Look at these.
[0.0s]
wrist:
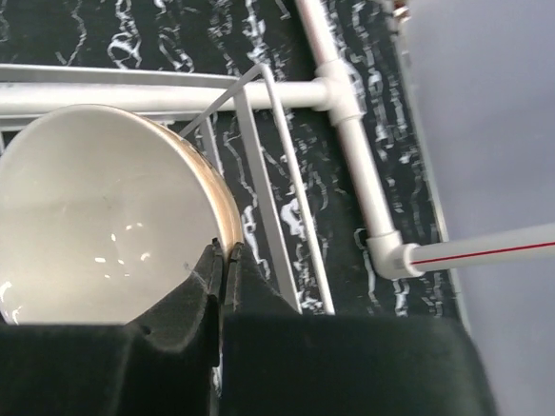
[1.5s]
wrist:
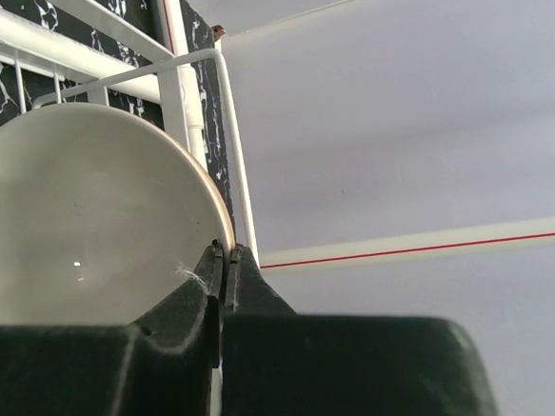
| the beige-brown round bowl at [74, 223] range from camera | 193 mm. |
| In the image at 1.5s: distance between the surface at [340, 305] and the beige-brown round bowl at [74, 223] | 483 mm. |
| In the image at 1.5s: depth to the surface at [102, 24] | 186 mm. |
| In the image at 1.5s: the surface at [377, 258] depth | 401 mm. |
